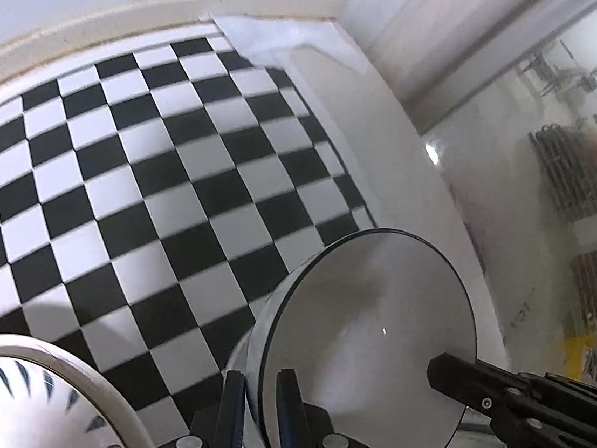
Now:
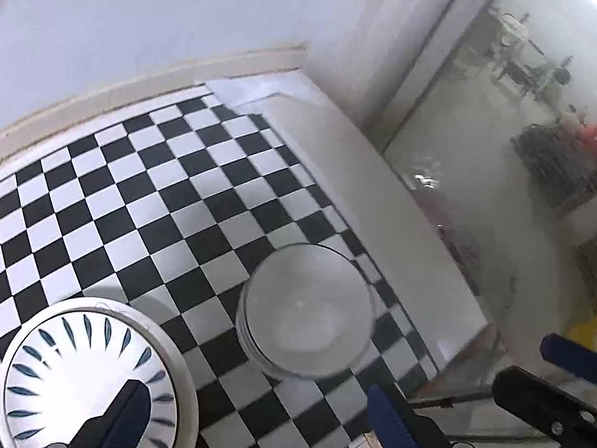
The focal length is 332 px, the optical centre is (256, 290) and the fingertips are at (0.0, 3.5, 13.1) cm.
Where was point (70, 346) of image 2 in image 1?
[7, 394]
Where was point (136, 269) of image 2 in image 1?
[92, 281]
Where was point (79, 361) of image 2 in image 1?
[19, 412]
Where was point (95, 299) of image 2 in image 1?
[32, 339]
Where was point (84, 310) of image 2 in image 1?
[18, 356]
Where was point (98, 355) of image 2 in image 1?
[42, 408]
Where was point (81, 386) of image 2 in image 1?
[27, 439]
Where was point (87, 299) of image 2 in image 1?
[23, 335]
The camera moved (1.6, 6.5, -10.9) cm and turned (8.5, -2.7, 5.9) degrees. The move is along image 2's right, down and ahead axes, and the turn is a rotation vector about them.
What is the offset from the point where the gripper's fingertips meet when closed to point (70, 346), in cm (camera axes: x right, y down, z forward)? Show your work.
Same point in image 1: (7, 394)
Lens distortion: too large to triangulate
Depth ~ 30.4 cm
Right of the camera ~ -19.4 cm
Down from the camera ~ 5.9 cm
From the fingertips = (right, down, depth) - fingertips = (-19.4, 5.9, 30.4) - (0.0, 3.5, 13.1) = (-19.4, 2.4, 17.3) cm
Would closing now pinch that exact spot? no
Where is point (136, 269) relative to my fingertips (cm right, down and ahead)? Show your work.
Same point in image 1: (92, 281)
Lens distortion: significant, but it mostly cancels in the depth
Corrected for the turn = (92, 281) rotated by (-8.5, 2.7, -5.9) degrees = (112, 346)
Shift in y = 346 - 269 = 77 px
Pixels from centre = 346 - 290 = 56 px
Depth = (focal length * move down - pixels from centre * move ahead) / shift = (332 * 6.5 - 56 * (-10.9)) / 77 = (2158 - (-610.4)) / 77 = 2768.4 / 77 = 36.0 cm
Right of the camera ~ -13.6 cm
Down from the camera ~ -2.3 cm
From the fingertips = (right, down, depth) - fingertips = (-13.6, -2.3, 36.0) - (0.0, 3.5, 13.1) = (-13.6, -5.8, 22.9) cm
Would closing now pinch that exact spot? no
